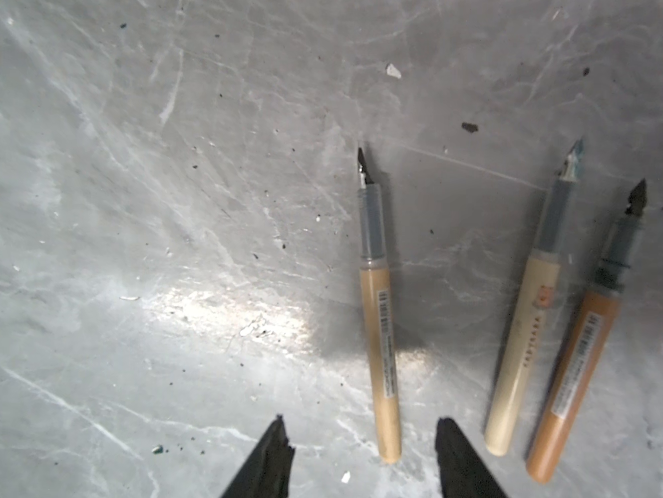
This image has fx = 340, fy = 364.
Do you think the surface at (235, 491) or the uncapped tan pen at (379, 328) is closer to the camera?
the surface at (235, 491)
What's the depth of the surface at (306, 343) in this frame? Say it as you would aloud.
fifteen centimetres
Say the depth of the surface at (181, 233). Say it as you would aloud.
fourteen centimetres
